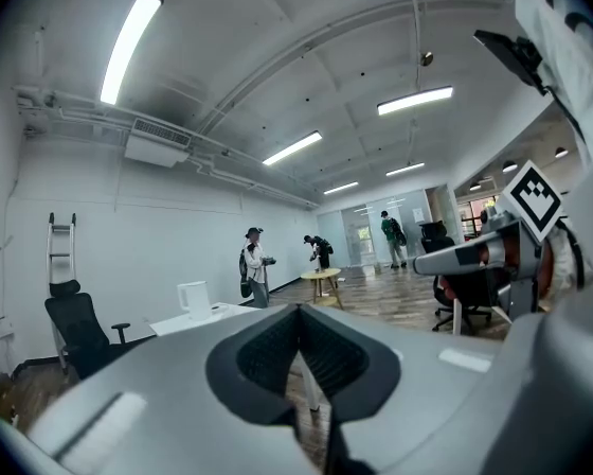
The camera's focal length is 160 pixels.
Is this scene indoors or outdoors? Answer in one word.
Indoors
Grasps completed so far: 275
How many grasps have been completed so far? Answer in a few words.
275 grasps
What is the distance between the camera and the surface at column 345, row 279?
The camera is 3.98m from the surface at column 345, row 279.
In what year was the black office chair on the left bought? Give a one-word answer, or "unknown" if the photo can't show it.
Unknown
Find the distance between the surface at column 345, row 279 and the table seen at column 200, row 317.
Approximately 3.68m.
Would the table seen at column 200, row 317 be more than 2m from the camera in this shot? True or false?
false
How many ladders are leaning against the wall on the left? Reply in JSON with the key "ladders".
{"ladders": 1}
